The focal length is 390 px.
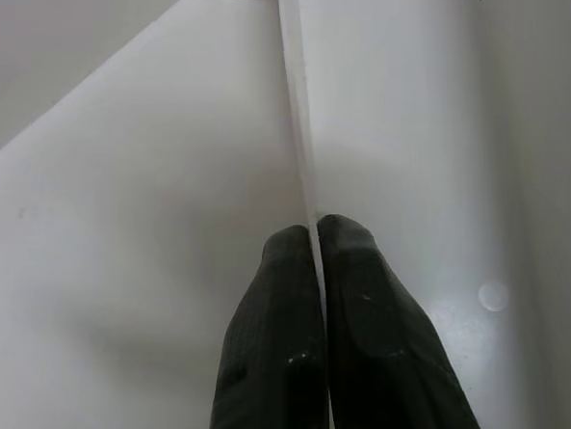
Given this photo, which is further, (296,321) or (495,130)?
(495,130)

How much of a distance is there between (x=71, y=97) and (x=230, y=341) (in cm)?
12.0

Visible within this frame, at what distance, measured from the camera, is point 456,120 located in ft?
0.360

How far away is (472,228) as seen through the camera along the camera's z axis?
0.101 metres

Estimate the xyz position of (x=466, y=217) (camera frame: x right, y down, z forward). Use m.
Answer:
(0.047, 0.001, 0.102)

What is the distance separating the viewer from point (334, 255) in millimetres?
72

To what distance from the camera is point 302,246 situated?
7.5cm

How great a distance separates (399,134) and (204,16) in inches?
3.01

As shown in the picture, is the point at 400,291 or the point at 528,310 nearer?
the point at 400,291

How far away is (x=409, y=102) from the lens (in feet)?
0.374

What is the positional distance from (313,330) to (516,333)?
0.201 ft

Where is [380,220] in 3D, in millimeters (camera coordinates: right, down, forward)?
(26, 2, 105)

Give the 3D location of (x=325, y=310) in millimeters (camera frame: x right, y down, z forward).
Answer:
(7, 17, 67)

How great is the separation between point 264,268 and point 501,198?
68 millimetres

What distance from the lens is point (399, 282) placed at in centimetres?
6.7

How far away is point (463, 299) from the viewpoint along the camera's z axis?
97mm

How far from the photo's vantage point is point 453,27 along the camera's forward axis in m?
0.117

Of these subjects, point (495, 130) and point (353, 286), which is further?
point (495, 130)

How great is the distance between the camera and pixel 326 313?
0.219 feet

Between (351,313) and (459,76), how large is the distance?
0.282 ft
